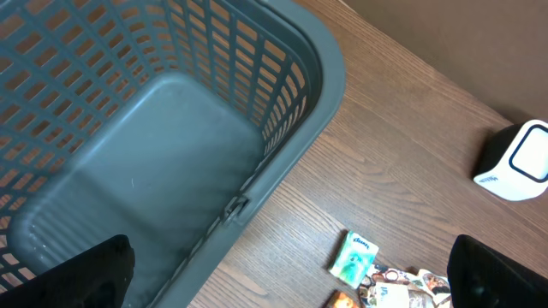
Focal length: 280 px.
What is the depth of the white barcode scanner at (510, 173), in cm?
50.7
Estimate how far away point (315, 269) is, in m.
0.46
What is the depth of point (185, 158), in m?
0.45
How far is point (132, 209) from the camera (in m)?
0.42
